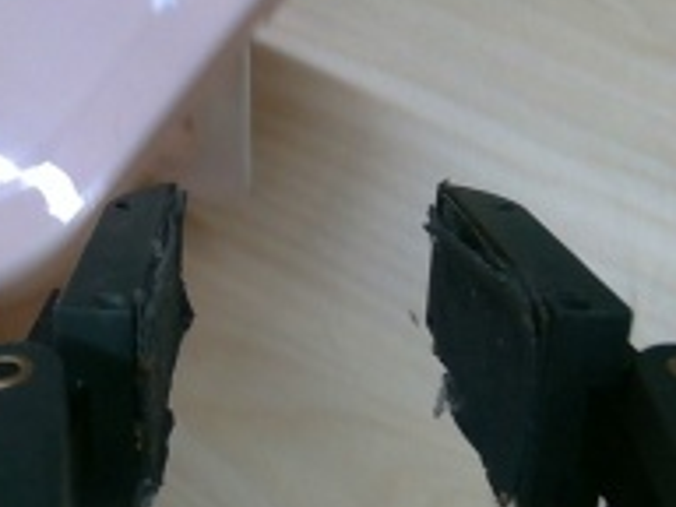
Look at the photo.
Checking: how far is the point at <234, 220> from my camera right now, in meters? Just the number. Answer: 0.235
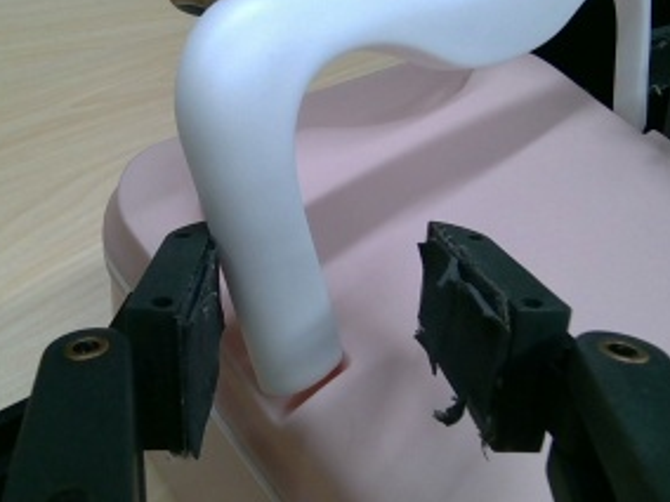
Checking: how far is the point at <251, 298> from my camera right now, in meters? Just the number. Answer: 0.093
